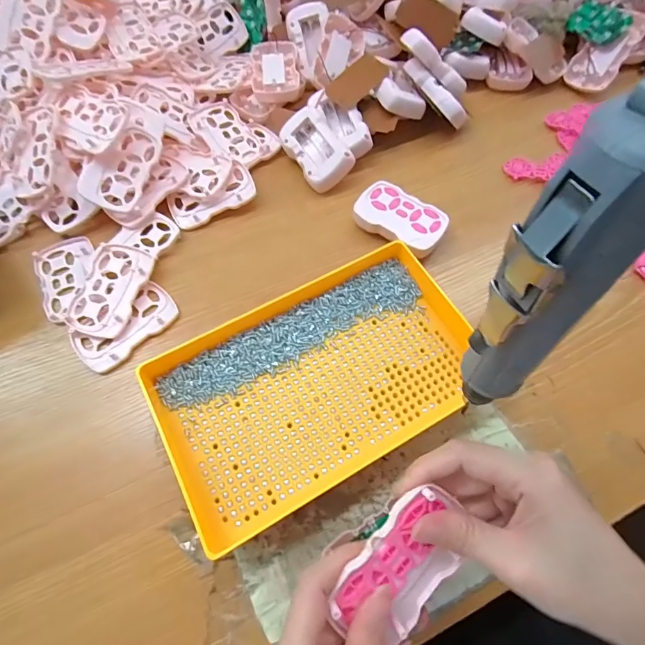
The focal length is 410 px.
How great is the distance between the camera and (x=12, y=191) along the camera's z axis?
396 mm

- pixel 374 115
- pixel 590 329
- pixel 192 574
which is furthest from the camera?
pixel 374 115

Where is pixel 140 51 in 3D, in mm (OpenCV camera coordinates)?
(-204, -304, 454)

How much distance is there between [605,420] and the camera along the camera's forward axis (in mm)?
331

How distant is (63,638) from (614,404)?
444 millimetres

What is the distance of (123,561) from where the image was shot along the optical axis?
28.6cm

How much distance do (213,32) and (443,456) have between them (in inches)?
22.36

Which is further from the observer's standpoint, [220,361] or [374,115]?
[374,115]

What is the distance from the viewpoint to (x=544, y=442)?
321 mm

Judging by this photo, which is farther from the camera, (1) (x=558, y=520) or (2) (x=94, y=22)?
(2) (x=94, y=22)

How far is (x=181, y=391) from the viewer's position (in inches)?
12.64

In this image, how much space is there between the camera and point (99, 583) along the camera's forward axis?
28.1 centimetres

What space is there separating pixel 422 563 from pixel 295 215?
32.7 cm

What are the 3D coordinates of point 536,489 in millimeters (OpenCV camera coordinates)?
(101, 79, 192)

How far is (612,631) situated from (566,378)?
20.4 cm

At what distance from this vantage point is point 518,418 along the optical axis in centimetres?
32.9

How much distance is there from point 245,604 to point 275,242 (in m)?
0.304

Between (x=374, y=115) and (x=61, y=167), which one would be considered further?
(x=374, y=115)

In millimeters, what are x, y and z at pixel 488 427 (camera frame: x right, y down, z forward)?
(133, 85, 326)

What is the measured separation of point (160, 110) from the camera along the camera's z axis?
440 millimetres

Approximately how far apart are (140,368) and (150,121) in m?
0.259

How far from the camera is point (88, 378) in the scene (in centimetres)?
34.1

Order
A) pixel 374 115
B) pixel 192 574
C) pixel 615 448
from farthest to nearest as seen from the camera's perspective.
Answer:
pixel 374 115 → pixel 615 448 → pixel 192 574
